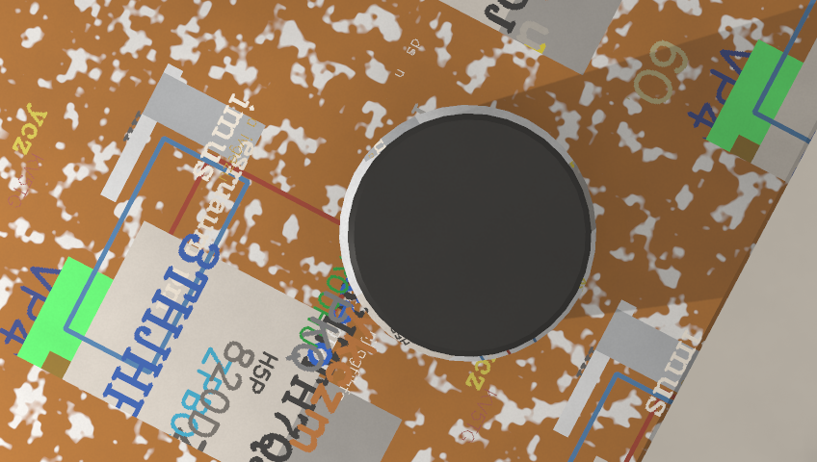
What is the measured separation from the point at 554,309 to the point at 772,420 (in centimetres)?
103.3

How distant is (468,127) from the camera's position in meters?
0.580

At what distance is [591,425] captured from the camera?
71.3cm

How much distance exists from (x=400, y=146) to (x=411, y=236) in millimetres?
28

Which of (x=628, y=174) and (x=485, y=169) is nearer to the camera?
(x=485, y=169)

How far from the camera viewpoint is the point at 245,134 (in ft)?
2.329

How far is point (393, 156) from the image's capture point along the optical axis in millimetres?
581

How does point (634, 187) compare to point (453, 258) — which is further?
point (634, 187)

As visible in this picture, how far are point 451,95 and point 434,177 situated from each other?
0.133 metres

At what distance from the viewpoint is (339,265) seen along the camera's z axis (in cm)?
71.1

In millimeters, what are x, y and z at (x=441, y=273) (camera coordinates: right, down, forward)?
(10, 13, 582)

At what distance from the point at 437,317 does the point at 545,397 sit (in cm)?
14.2

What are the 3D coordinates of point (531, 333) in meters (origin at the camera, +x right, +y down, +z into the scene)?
(0.038, 0.032, 0.582)

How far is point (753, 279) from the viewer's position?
156.9 cm

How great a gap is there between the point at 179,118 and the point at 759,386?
3.146ft

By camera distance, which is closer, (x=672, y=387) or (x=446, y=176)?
(x=446, y=176)

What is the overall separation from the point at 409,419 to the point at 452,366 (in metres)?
0.026

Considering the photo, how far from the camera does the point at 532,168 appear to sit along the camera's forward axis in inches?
22.87

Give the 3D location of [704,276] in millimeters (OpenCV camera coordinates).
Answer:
(112, 17, 711)

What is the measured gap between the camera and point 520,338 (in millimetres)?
582

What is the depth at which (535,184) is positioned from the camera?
0.581 meters
